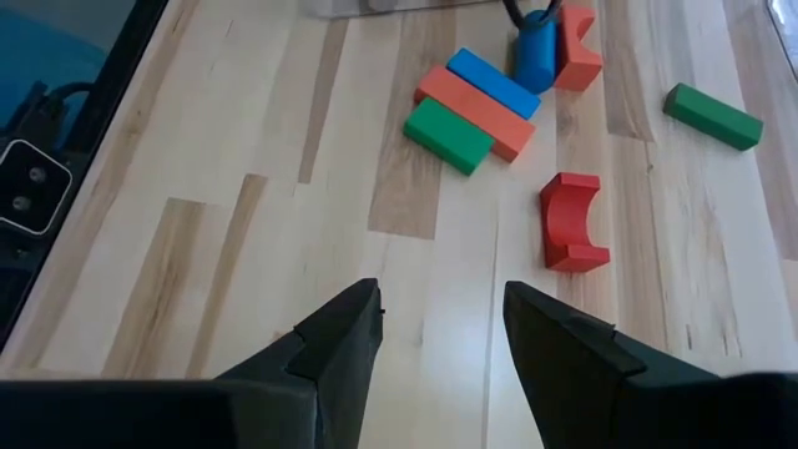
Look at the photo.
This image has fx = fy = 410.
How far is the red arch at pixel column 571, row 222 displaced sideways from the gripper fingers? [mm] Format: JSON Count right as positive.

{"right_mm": 103}

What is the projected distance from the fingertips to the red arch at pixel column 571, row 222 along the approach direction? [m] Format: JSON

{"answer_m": 0.165}

